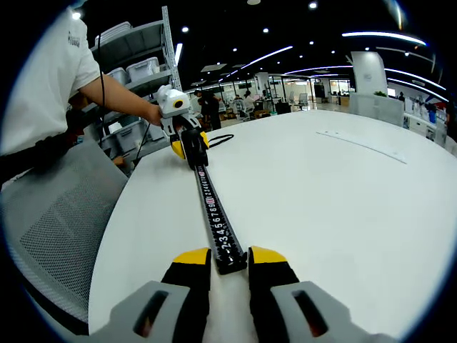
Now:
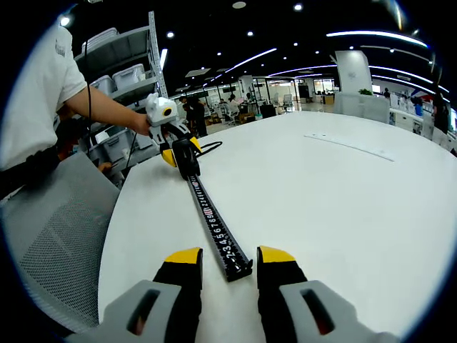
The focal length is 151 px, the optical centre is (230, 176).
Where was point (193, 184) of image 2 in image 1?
[199, 173]
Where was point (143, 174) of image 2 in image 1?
[152, 164]
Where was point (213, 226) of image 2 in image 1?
[213, 215]
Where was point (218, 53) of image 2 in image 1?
[234, 49]
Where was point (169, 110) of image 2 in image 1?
[180, 102]
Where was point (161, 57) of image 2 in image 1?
[176, 51]
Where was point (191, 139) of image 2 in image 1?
[201, 133]
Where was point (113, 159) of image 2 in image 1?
[125, 149]
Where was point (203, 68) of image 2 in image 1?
[218, 63]
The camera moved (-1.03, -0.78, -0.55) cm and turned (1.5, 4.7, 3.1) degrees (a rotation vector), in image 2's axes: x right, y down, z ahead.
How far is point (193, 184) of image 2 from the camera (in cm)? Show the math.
Match in image 1: (199, 173)
Lens distortion: small
Without the rotation = (199, 173) rotated by (-1.5, -4.7, -3.1) degrees = (186, 179)
Parallax in x = 186 - 193 = -7 px, too small to triangulate
Estimated depth ≈ 28.2 cm
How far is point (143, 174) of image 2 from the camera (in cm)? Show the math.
Match in image 1: (152, 164)
Lens distortion: too large to triangulate
Estimated depth ≈ 44.0 cm
